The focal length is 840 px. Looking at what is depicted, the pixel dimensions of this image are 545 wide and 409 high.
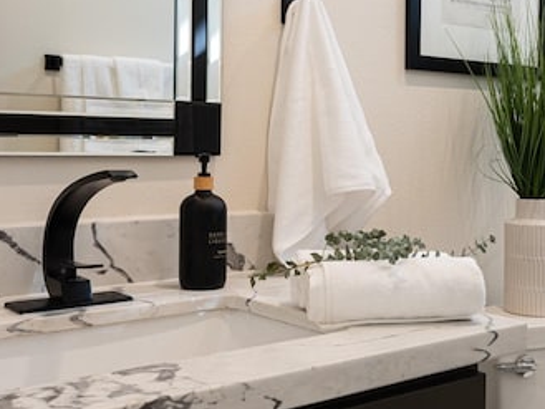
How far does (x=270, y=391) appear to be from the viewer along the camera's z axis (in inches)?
34.3

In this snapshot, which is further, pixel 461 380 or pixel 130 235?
pixel 130 235

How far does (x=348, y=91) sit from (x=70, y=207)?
530 mm

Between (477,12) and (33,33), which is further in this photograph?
(477,12)

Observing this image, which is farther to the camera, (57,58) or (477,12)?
(477,12)

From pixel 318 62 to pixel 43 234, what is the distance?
0.54 m

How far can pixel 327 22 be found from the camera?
1.47m

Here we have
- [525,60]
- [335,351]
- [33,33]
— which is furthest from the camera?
[525,60]

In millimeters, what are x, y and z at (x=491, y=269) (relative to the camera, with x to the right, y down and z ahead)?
(479, 142, 1829)

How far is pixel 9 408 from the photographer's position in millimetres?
762

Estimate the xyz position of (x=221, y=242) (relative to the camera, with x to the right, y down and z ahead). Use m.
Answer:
(-0.08, 0.06, 1.31)

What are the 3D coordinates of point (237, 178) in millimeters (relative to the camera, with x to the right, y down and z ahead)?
(-60, -46, 1472)

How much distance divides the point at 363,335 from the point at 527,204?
63 centimetres

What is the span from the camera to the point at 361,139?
4.74 ft

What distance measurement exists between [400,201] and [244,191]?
0.37 meters

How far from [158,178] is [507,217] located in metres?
0.87

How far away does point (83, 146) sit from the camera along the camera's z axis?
4.30 feet

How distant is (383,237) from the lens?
1270 millimetres

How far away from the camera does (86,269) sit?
127cm

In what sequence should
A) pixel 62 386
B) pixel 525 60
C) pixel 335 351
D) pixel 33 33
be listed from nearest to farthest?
pixel 62 386
pixel 335 351
pixel 33 33
pixel 525 60

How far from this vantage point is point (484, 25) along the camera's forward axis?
1.80m

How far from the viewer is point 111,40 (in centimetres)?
132

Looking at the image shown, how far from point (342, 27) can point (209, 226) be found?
1.71ft
